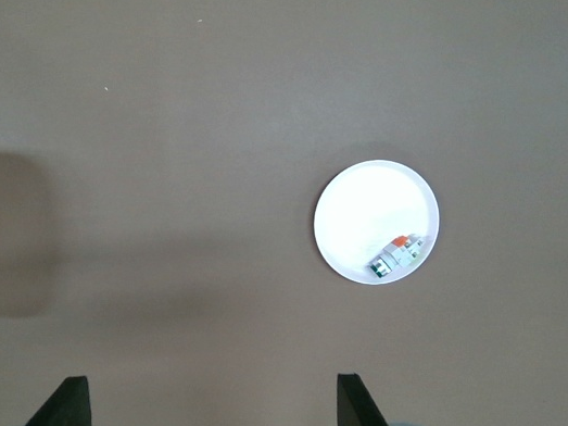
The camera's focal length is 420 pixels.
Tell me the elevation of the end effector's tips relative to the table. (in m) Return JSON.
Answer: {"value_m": 0.480}
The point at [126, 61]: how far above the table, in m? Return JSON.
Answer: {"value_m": 0.000}
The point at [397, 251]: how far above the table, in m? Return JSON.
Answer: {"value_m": 0.036}
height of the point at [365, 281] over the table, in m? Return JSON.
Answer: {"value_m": 0.016}
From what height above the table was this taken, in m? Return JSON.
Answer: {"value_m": 0.633}
